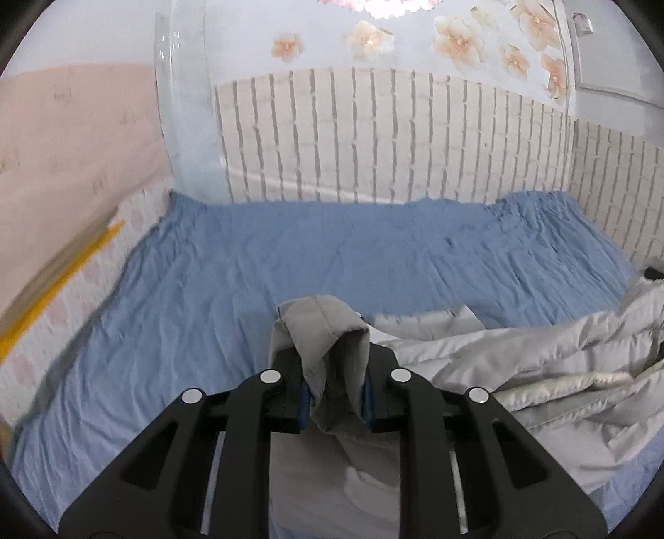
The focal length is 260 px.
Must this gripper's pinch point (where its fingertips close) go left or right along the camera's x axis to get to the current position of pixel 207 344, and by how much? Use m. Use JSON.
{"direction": "left", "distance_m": 0.266}

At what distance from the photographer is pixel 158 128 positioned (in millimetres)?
741

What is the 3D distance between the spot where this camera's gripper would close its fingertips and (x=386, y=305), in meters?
0.472

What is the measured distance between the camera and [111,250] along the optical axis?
0.590m

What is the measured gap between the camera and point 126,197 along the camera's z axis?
641 mm

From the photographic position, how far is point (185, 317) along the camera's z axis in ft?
1.799

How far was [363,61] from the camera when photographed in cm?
77.6

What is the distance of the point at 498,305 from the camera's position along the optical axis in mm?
550

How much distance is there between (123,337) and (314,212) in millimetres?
800

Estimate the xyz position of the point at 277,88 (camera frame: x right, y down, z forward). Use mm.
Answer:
(-221, -738, 845)

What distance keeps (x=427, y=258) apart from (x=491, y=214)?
0.508 metres

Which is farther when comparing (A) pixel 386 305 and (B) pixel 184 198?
(B) pixel 184 198

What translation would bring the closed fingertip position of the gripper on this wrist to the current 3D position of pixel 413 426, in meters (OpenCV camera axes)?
(0.021, 0.006, -0.077)

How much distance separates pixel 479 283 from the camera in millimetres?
626

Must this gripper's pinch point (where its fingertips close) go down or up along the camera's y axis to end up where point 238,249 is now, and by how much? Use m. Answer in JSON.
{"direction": "up", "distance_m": 0.095}

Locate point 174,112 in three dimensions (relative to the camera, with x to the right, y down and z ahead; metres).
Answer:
(-0.695, -0.689, 0.819)

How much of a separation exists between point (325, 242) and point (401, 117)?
0.633 m

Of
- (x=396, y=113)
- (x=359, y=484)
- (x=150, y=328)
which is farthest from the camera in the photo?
(x=396, y=113)

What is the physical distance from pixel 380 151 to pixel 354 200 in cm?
25.6

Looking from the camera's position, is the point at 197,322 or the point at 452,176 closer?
the point at 197,322

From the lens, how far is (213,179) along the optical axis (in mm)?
1051

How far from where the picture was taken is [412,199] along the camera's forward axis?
1.124 m

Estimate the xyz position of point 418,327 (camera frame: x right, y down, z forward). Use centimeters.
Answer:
(16.6, 11.4, 46.1)

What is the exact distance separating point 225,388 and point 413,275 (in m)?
0.538

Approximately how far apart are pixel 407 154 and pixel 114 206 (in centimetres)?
115.0

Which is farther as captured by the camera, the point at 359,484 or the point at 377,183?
the point at 377,183

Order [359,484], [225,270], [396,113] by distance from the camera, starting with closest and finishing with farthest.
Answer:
[359,484] < [225,270] < [396,113]
